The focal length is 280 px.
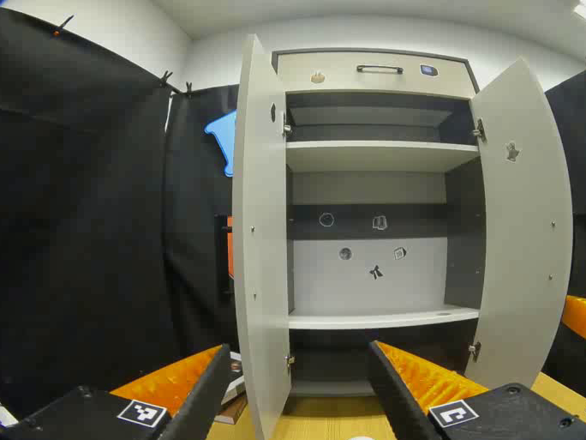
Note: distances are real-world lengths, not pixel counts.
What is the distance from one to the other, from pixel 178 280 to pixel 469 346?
104.1 cm

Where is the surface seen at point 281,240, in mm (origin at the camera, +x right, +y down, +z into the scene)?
(-22, 44, 518)

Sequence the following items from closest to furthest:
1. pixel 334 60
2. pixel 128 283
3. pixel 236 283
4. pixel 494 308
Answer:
pixel 236 283, pixel 494 308, pixel 334 60, pixel 128 283

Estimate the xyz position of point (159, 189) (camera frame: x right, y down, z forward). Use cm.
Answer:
(-56.8, -15.3, 106.5)

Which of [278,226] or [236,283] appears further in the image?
[278,226]

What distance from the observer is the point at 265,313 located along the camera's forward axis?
39.4 cm

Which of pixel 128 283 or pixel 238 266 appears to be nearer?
pixel 238 266

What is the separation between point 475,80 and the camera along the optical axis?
1.782 feet

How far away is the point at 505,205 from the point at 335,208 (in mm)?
445

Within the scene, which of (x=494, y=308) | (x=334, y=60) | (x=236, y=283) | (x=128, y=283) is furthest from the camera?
(x=128, y=283)

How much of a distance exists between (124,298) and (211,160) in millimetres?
697

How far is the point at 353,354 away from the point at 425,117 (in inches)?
33.07

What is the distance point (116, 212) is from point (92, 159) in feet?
0.789

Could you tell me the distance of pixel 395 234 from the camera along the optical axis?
0.728 metres

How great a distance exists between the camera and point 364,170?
75.5cm

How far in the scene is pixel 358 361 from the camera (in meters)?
0.653

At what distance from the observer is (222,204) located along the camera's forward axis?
1050 millimetres

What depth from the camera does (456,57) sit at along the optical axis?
578 mm

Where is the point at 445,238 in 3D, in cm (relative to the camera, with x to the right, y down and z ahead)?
(44.3, 5.9, 71.1)

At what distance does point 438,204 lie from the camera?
2.369ft

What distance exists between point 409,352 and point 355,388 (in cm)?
24.8

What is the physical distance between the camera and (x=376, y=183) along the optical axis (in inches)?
29.38

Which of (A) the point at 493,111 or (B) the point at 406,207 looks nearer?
(A) the point at 493,111
